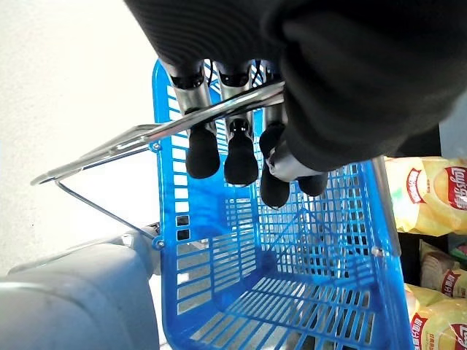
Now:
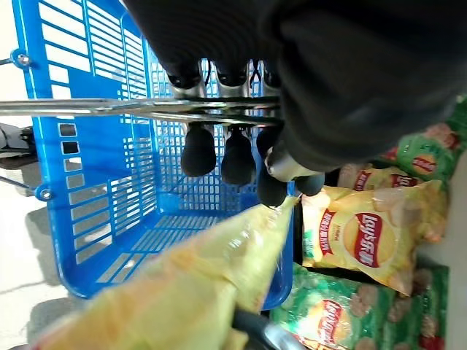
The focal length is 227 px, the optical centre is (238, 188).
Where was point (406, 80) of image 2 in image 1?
on the gripper
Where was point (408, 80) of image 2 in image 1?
on the gripper
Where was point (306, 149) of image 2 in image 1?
on the gripper
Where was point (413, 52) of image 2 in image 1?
on the gripper
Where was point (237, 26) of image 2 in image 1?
on the gripper
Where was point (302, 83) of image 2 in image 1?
on the gripper
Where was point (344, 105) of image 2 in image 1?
on the gripper
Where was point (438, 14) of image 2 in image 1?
on the gripper
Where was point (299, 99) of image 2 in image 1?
on the gripper
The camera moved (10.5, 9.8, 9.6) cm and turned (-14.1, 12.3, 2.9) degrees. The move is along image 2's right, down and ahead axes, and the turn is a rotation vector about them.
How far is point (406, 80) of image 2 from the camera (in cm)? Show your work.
Match in image 1: it moves with the camera, so can't triangulate
Estimated depth ≈ 4.9 cm
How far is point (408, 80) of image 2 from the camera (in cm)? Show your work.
Match in image 1: it moves with the camera, so can't triangulate
Estimated depth ≈ 4.9 cm
